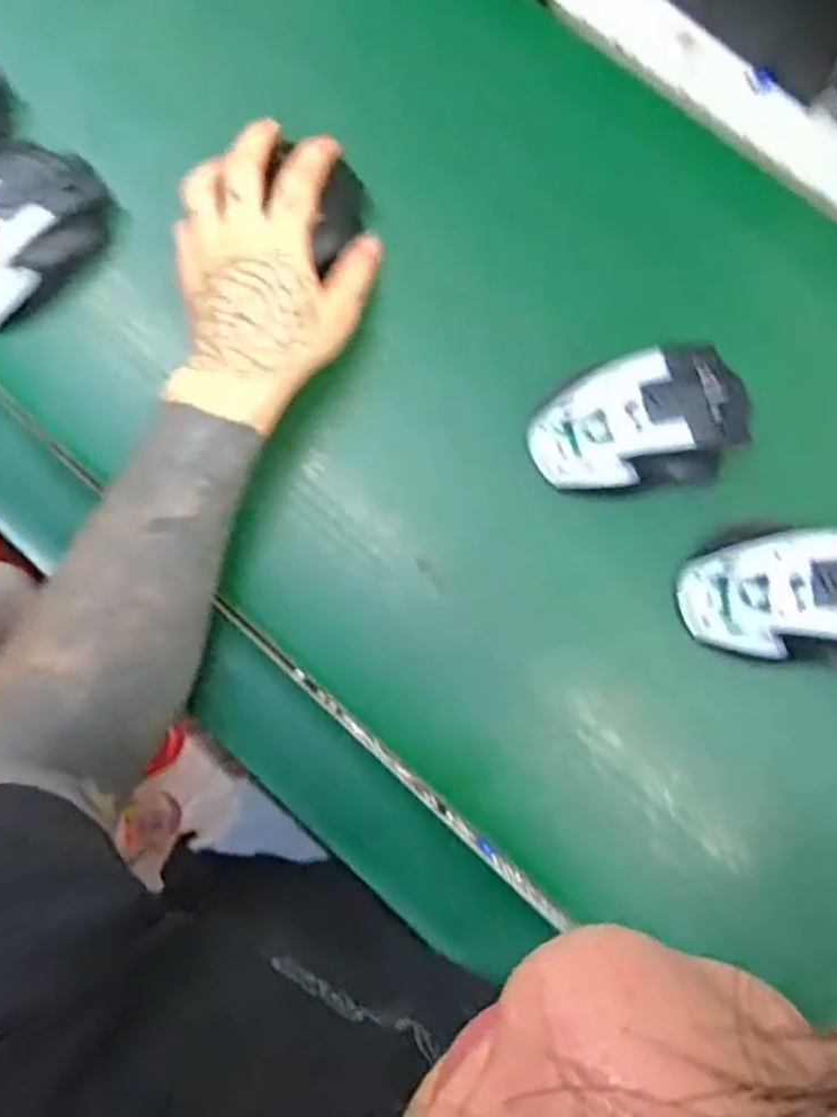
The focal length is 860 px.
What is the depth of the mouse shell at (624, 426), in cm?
45.9
